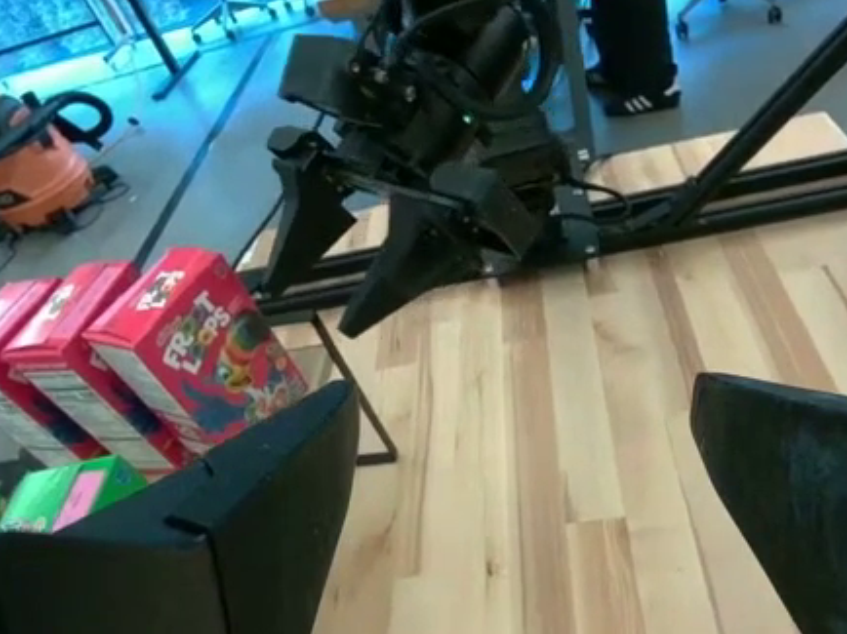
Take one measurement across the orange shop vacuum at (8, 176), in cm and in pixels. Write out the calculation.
Physical size: about 69.2 cm
Edge pixels: (8, 96), (8, 237)
Size in pixels = 237 - 96 = 141 px
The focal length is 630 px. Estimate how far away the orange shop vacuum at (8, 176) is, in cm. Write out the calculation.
Distance from the camera = focal length * physical size / size in pixels = 630 * 69.2 / 141 = 309.2 cm
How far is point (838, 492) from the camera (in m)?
0.070
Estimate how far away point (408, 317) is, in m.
0.697
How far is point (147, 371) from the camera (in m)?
0.323
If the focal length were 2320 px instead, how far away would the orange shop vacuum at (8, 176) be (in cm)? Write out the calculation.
Distance from the camera = focal length * physical size / size in pixels = 2320 * 69.2 / 141 = 1138.6 cm
